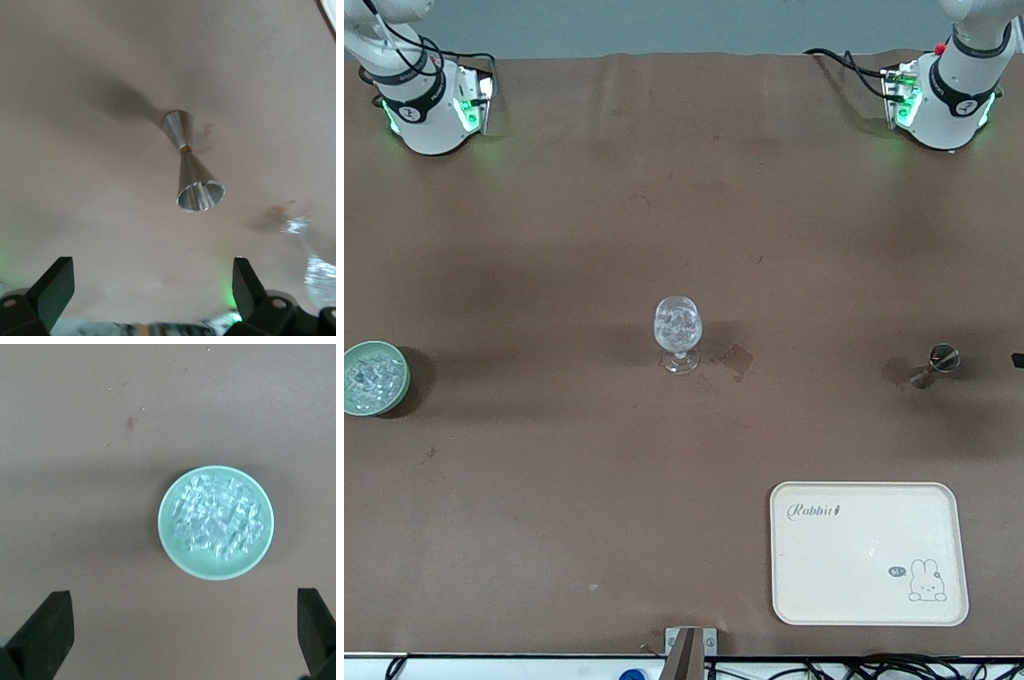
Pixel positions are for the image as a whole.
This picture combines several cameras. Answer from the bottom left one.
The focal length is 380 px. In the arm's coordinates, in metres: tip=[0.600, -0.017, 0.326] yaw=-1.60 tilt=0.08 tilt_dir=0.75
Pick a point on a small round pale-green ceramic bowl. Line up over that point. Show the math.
Small round pale-green ceramic bowl: at (216, 520)
Going straight down, the gripper lands at: (212, 490)
Offset right in the picture ≈ 0.004 m
Offset up in the picture ≈ -0.038 m
Picture right, in the arm's axes = (cos(yaw), sin(yaw)) = (cos(-1.60), sin(-1.60)) = (-0.029, -1.000)
Picture up, in the arm's axes = (-sin(yaw), cos(yaw)) = (1.000, -0.029)
Move = offset right * picture right + offset up * picture up = 0.004 * (-0.029, -1.000) + (-0.038) * (1.000, -0.029) = (-0.038, -0.003) m
Target = tip + move = (0.600, -0.017) + (-0.038, -0.003) = (0.562, -0.020) m
Distance to move = sqrt((-0.038)^2 + (-0.003)^2) = 0.038 m
Lined up already (within 0.02 m)? 0.038 >= 0.02, so no
